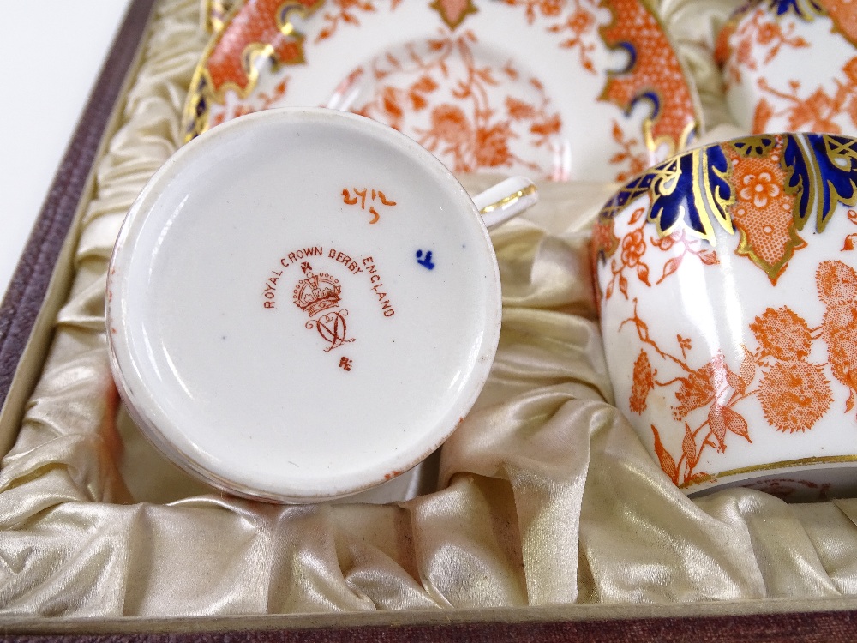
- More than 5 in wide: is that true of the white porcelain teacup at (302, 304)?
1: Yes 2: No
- 2
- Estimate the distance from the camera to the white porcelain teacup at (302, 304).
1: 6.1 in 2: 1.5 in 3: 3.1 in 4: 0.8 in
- 1
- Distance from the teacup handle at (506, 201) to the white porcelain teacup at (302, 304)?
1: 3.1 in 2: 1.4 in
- 2
